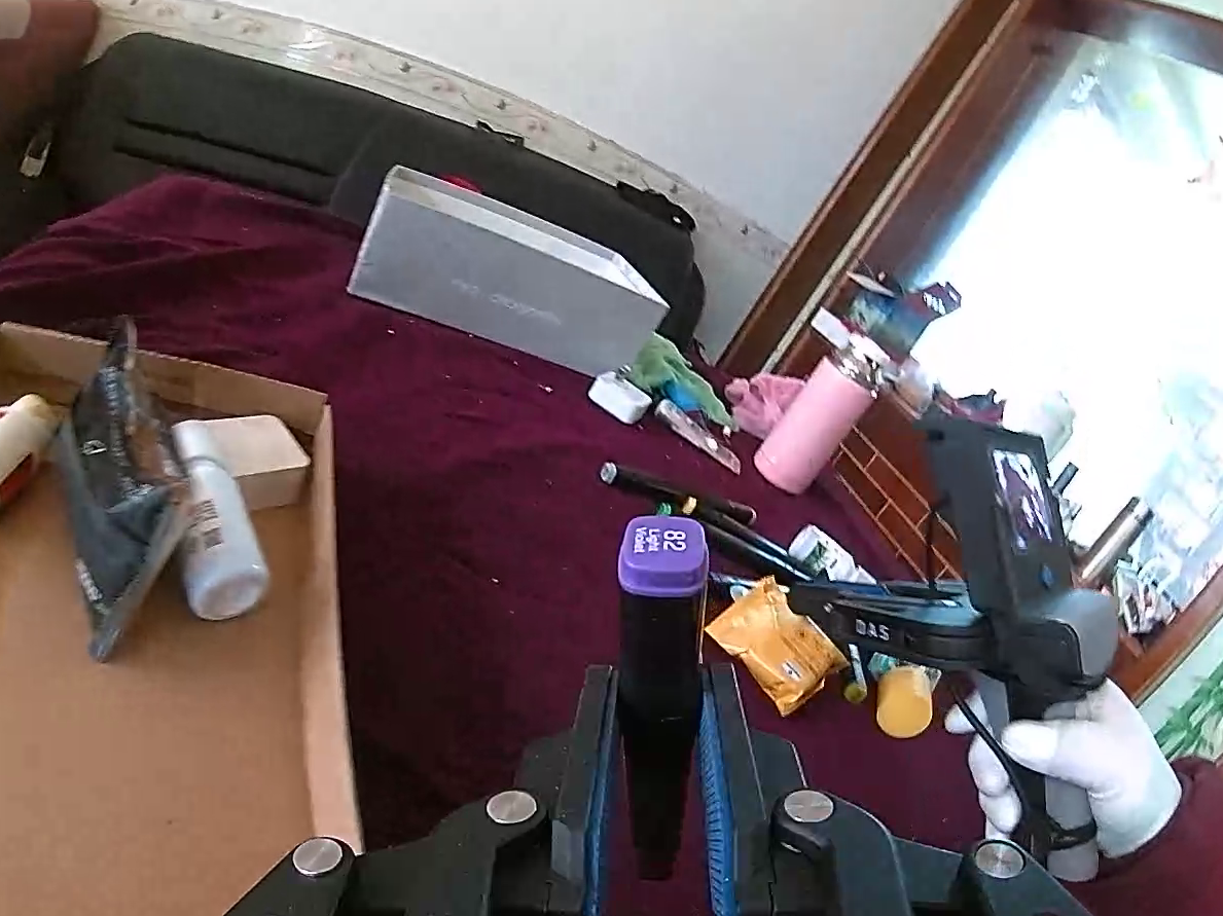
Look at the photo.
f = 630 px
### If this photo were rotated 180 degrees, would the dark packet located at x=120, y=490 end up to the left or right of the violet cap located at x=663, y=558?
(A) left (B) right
B

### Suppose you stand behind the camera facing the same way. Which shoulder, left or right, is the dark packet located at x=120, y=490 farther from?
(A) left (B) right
B

